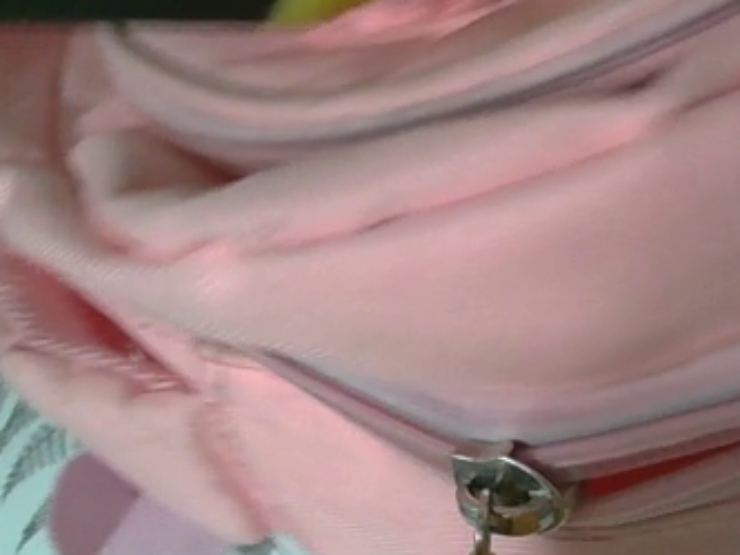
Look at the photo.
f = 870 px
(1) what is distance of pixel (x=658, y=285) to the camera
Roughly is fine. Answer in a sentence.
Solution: The camera sees pixel (x=658, y=285) at a depth of 3 in.
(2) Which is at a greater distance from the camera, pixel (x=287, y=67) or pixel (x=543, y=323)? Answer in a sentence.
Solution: When pixel (x=287, y=67) and pixel (x=543, y=323) are compared by camera distance, the farther is pixel (x=287, y=67).
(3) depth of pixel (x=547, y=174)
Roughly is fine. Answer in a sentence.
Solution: The estimated depth of pixel (x=547, y=174) from the camera is 3 in.
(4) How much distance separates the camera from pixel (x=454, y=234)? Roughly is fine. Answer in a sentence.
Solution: From where the picture was taken, pixel (x=454, y=234) is about 4 in away.
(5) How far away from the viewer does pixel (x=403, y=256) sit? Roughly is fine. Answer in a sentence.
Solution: The camera sees pixel (x=403, y=256) at a depth of 4 in.
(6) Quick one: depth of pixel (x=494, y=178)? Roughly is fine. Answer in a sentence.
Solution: Looking through the camera, pixel (x=494, y=178) is about 3 in away.
